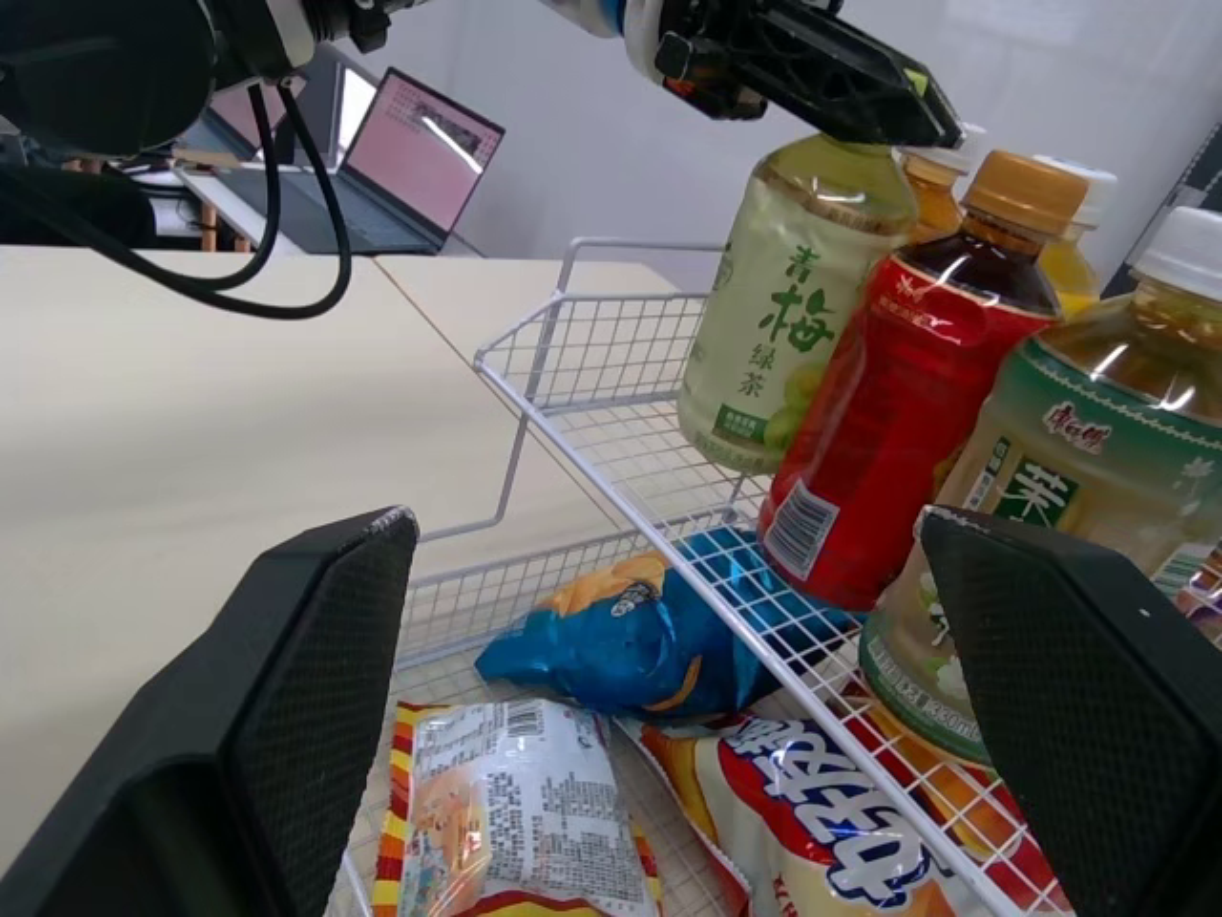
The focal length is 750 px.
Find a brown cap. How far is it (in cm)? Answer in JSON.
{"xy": [1024, 191], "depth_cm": 20.3}
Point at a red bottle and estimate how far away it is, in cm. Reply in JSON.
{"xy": [948, 306], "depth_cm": 20.8}
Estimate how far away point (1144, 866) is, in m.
0.063
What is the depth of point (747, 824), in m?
0.286
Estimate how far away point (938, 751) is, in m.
0.211
